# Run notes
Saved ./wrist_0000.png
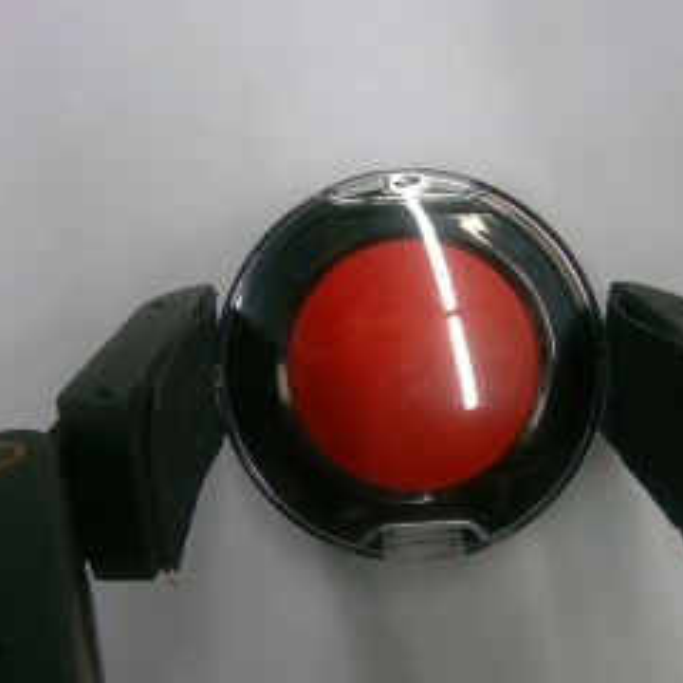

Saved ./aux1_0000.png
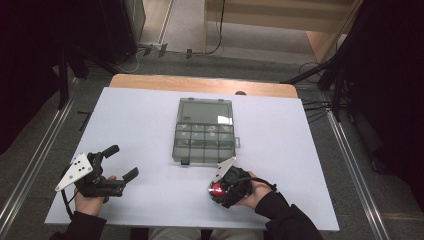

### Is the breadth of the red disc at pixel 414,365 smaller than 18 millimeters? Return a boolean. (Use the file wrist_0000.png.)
false

